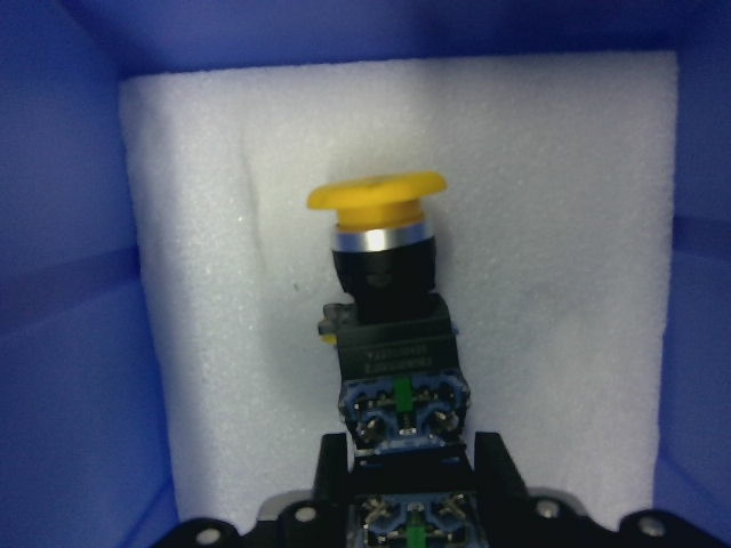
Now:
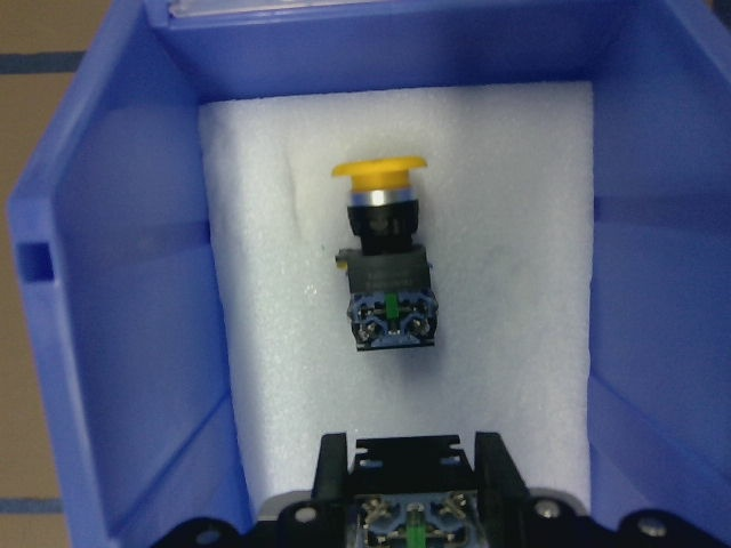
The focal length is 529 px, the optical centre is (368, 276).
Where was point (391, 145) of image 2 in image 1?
[392, 142]
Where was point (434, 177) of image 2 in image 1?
[453, 187]
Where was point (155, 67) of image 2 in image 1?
[29, 21]
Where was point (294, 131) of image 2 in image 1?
[254, 121]
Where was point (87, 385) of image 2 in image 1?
out of view
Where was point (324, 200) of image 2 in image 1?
[298, 219]
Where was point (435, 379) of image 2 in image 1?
hidden
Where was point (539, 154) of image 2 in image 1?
[601, 156]
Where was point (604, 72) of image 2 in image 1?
[702, 39]
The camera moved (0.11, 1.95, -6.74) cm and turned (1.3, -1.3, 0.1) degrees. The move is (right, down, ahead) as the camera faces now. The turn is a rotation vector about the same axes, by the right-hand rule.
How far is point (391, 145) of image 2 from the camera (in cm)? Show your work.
In image 1: (392, 142)
Lens distortion: small
With the camera's turn undone = (392, 142) rotated by (-1.3, 1.3, -0.1) degrees = (404, 154)
Shift in x = 404 − 391 = 13 px
Pixels from centre = 404 − 368 = 36 px
Depth = (focal length × move right − pixels from centre × move ahead) / shift = (529 × 0.11 − 36 × (-6.74)) / 13 = (58.19 − (-242.64)) / 13 = 300.83 / 13 = 23.1 cm
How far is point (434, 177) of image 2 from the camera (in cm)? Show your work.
In image 1: (453, 187)
Lens distortion: small
With the camera's turn undone = (453, 187) rotated by (-1.3, 1.3, -0.1) degrees = (465, 199)
Shift in x = 465 − 434 = 31 px
Pixels from centre = 465 − 368 = 97 px
Depth = (focal length × move right − pixels from centre × move ahead) / shift = (529 × 0.11 − 97 × (-6.74)) / 31 = (58.19 − (-653.78)) / 31 = 711.97 / 31 = 23.0 cm
